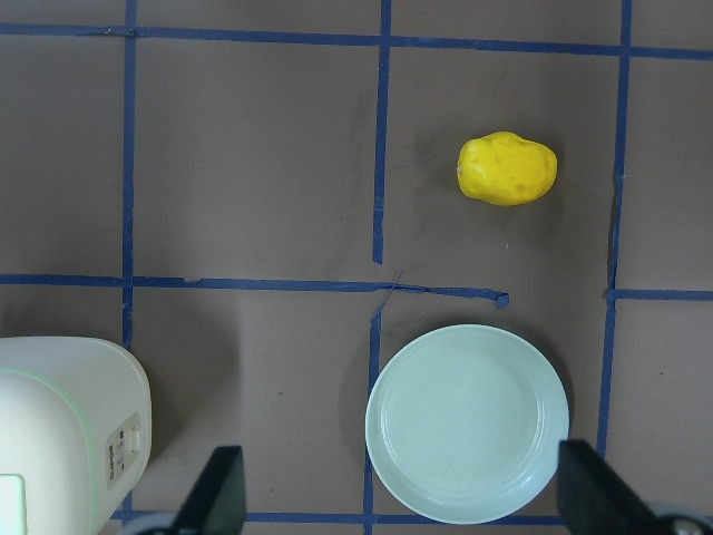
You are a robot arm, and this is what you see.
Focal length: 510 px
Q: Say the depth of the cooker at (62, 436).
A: 34.5 centimetres from the camera.
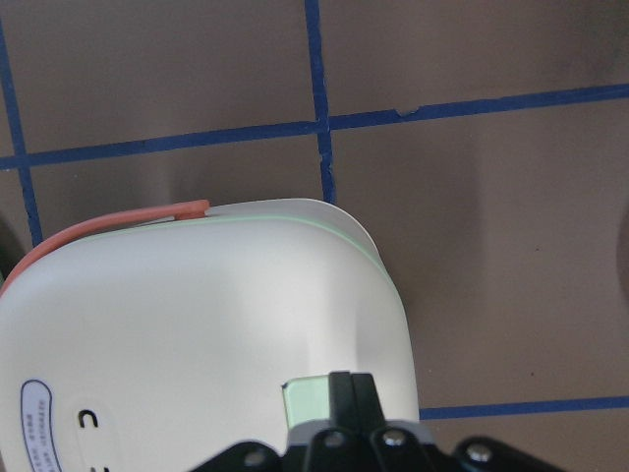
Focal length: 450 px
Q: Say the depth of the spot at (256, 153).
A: 34.3 centimetres from the camera.
